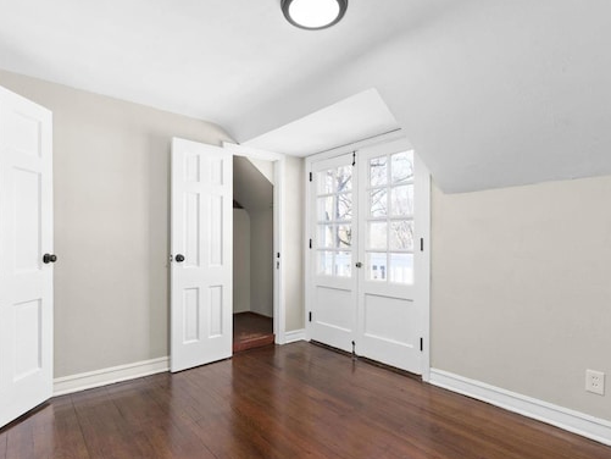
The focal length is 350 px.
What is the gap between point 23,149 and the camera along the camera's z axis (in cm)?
213

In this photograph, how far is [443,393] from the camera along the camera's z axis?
102 inches

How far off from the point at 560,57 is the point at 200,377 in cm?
305

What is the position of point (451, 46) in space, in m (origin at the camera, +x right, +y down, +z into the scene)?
(0.76, -0.95, 1.89)

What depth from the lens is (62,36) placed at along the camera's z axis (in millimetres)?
1956

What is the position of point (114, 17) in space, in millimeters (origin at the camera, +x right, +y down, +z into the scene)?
(-1001, -1102, 1805)

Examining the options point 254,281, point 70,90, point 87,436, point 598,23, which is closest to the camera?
point 598,23

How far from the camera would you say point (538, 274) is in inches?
90.2

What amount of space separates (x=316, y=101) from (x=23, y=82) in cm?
204

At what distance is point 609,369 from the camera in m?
2.01

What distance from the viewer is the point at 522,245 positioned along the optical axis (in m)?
2.37

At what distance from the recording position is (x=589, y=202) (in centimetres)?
212

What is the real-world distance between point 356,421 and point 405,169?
2010 mm

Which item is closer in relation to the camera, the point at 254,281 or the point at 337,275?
the point at 337,275

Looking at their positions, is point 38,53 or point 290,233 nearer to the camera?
point 38,53

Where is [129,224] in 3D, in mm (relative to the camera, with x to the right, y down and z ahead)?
(-1440, -44, 2800)

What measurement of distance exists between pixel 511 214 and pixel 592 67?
982 millimetres

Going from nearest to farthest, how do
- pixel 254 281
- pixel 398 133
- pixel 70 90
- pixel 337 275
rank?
pixel 70 90 < pixel 398 133 < pixel 337 275 < pixel 254 281

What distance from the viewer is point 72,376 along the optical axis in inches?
97.2

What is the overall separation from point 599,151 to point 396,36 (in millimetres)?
1261

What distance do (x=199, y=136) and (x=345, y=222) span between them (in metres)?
1.65

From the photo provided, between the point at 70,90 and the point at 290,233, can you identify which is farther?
the point at 290,233

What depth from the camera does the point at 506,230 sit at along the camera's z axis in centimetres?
244
